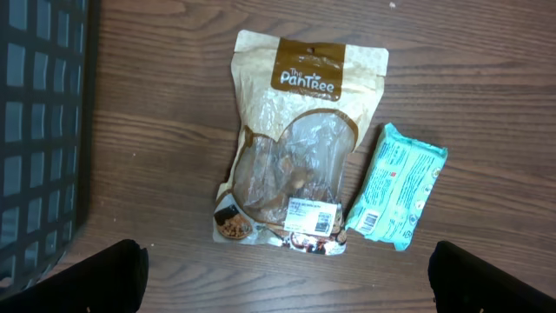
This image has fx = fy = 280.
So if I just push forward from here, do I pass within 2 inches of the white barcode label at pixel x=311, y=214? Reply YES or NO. NO
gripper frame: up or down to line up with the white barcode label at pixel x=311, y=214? Go down.
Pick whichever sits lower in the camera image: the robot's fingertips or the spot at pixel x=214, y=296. In the camera image, the spot at pixel x=214, y=296 appears lower than the robot's fingertips.
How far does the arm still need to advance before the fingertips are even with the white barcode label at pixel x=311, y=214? Something like 6.4 inches.
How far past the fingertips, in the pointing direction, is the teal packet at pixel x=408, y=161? 7.5 inches.
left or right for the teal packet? Right, as far as I can tell.
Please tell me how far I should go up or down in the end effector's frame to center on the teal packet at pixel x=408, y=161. Move 2.4 inches down.
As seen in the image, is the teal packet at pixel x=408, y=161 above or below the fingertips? The teal packet at pixel x=408, y=161 appears above the fingertips in the image.
